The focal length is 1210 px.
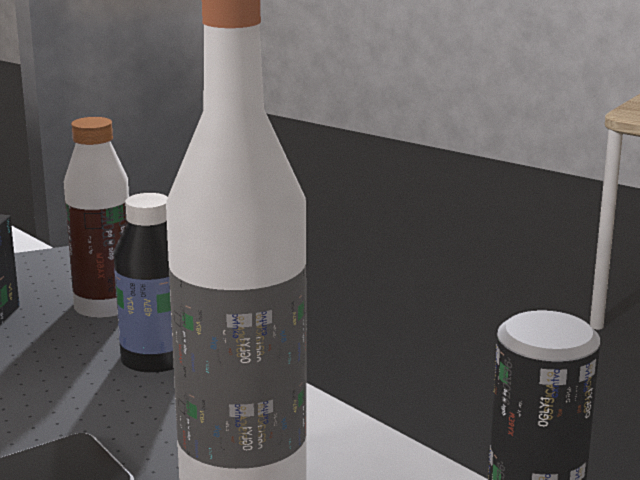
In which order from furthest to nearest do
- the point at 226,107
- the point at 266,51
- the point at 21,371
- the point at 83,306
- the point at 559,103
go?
the point at 266,51
the point at 559,103
the point at 83,306
the point at 21,371
the point at 226,107

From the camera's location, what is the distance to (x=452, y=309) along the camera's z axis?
262.7 centimetres

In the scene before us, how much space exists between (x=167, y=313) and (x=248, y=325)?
0.22 m

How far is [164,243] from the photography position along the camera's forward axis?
840mm

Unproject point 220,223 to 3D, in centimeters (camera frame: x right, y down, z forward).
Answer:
(-5.1, -0.9, 62.4)

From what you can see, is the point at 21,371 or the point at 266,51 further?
the point at 266,51

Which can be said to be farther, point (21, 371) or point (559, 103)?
point (559, 103)

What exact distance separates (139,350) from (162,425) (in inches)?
3.14

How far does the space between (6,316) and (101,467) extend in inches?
9.77

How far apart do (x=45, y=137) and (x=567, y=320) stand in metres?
2.07

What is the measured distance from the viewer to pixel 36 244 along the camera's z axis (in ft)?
3.58

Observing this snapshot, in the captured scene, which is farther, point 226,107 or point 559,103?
point 559,103

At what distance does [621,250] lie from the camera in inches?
115.67

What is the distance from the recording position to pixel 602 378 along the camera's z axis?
7.679 feet

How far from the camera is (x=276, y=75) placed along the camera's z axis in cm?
395.7

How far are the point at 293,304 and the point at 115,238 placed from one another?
310 millimetres

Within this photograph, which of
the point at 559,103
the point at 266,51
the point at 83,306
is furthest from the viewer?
the point at 266,51

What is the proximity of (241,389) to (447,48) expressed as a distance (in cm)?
300.3

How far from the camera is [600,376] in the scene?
92.44 inches

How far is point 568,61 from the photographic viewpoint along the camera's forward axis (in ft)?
11.02

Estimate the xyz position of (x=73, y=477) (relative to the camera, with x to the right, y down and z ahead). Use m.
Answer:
(-0.148, 0.143, 0.727)

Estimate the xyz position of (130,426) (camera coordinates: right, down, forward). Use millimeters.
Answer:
(-125, 123, 798)

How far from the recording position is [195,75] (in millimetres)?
2795
